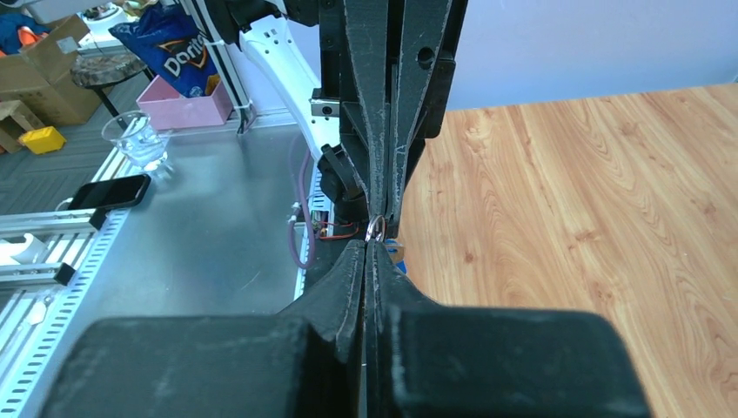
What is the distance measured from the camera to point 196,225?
0.636 m

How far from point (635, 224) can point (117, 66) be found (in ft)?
5.478

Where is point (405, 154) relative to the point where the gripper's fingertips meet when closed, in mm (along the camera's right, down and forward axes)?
(24, -42, 19)

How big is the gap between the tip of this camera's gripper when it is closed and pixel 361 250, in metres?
0.018

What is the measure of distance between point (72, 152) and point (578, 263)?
278.2cm

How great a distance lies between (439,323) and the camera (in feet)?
0.111

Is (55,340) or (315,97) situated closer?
(315,97)

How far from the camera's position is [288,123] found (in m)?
0.791

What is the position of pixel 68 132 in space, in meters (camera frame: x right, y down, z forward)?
(-1.965, -0.490, 2.446)

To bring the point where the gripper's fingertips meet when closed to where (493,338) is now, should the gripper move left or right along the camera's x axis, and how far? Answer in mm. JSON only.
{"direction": "right", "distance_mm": 17}

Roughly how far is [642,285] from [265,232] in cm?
53.7

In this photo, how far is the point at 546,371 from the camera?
0.031 meters

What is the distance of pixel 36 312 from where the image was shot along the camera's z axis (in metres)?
0.560

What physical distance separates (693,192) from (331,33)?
628 millimetres

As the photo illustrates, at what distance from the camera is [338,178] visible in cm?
48.2

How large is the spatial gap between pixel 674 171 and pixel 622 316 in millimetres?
286

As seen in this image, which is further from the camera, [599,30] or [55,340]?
[599,30]

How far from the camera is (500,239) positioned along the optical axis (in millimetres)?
542

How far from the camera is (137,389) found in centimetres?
3.1

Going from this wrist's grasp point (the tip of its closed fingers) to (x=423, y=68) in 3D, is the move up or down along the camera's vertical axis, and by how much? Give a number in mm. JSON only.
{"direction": "up", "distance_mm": 80}

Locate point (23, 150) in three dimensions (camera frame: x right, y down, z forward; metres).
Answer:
(-2.206, -0.365, 2.384)

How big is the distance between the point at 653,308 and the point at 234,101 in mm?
785

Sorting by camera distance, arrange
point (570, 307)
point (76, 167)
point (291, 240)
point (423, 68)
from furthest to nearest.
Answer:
point (76, 167) → point (291, 240) → point (570, 307) → point (423, 68)

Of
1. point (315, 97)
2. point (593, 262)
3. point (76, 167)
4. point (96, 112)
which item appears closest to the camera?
point (315, 97)

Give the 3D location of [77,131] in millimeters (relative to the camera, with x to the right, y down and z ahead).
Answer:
(-1911, -502, 2451)

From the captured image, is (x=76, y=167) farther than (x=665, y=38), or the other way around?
(x=76, y=167)

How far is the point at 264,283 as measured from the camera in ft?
1.778
